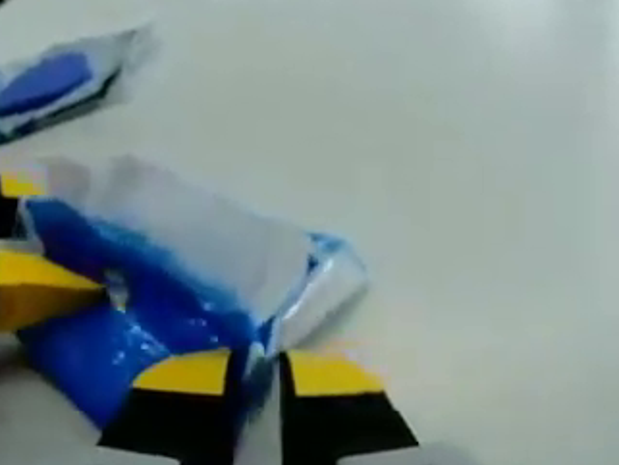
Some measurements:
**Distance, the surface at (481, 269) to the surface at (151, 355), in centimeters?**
~12.5 centimeters

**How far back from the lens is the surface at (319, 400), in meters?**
It's roughly 0.087 meters from the lens.

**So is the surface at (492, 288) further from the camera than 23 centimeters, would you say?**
nope

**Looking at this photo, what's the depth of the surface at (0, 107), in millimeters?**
Its depth is about 267 millimeters.

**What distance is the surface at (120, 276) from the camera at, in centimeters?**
Roughly 13.8 centimeters.

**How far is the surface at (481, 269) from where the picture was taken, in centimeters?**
The surface at (481, 269) sits about 15.3 centimeters away.

